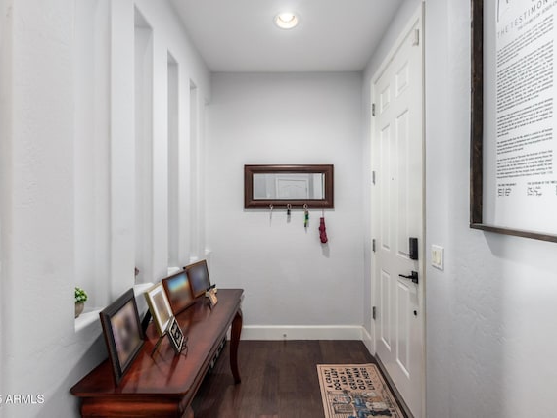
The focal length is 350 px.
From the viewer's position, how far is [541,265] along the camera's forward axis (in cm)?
95

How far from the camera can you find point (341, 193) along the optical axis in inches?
130

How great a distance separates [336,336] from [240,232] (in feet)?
4.41

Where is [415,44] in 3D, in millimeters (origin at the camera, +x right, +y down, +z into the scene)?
(766, -918, 1913)

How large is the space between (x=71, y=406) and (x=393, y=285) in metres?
1.94

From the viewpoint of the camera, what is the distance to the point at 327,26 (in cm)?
247

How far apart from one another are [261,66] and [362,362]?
107 inches

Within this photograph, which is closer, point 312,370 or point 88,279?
point 88,279

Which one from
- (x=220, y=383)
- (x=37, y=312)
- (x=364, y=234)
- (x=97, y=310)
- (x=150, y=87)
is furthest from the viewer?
(x=364, y=234)

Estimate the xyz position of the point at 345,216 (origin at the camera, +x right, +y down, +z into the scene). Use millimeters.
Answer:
(638, 75, 3288)

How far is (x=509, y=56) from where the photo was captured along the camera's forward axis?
1046mm

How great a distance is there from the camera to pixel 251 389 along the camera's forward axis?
2.43 m

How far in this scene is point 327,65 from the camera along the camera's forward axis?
3.12m

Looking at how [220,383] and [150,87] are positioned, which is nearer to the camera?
[150,87]

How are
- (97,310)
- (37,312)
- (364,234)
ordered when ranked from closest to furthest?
(37,312)
(97,310)
(364,234)

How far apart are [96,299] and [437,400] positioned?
1.61 meters

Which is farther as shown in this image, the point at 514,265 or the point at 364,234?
the point at 364,234

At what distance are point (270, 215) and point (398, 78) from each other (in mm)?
1638

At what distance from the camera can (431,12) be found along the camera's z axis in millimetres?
1708

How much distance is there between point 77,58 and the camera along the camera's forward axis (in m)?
1.37

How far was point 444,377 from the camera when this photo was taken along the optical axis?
154cm

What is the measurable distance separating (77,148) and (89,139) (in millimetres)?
57

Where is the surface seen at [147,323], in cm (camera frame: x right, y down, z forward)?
(-65, 57, 175)
